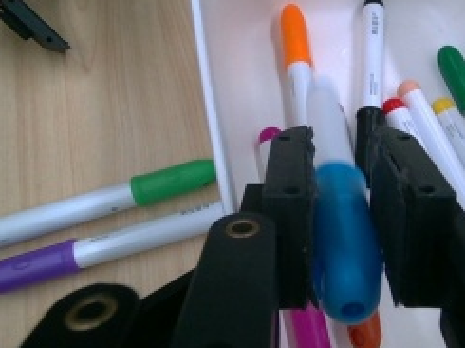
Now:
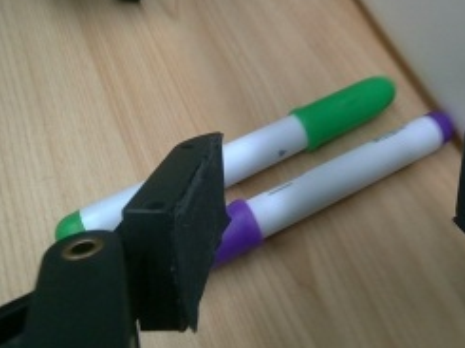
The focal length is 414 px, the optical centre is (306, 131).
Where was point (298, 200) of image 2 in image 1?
[110, 247]
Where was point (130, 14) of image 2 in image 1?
[54, 62]
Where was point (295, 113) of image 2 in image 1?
[131, 180]
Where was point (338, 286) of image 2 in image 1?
hidden
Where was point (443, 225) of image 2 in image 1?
hidden
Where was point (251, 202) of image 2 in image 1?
[77, 243]
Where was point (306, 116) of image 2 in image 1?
[135, 186]
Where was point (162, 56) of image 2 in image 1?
[67, 104]
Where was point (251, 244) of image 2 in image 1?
[69, 271]
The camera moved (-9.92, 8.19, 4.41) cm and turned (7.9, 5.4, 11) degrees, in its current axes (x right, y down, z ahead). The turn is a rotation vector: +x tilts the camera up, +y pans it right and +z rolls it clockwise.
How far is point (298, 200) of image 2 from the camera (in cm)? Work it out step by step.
Same point in image 1: (110, 247)
Lens distortion: small
With the camera's turn undone = (110, 247) rotated by (-7.9, -5.4, -11) degrees = (82, 363)
Shift in x = 82 - 298 = -216 px
Pixels from centre = 82 - 306 = -224 px
Depth = (focal length · move right - pixels from centre · move ahead) / shift = (414 · (-9.92) - (-224) · 4.41) / (-216) = (-4106.88 - (-987.84)) / (-216) = -3119.04 / (-216) = 14.4 cm
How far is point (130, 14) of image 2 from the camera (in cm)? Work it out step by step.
Same point in image 1: (54, 62)
Lens distortion: small
With the camera's turn undone = (54, 62) rotated by (-7.9, -5.4, -11) degrees = (-5, 173)
Shift in y = 173 - 14 = 159 px
Pixels from centre = 173 - 131 = 42 px
Depth = (focal length · move down - pixels from centre · move ahead) / shift = (414 · 8.19 - 42 · 4.41) / 159 = (3390.66 - 185.22) / 159 = 3205.44 / 159 = 20.2 cm
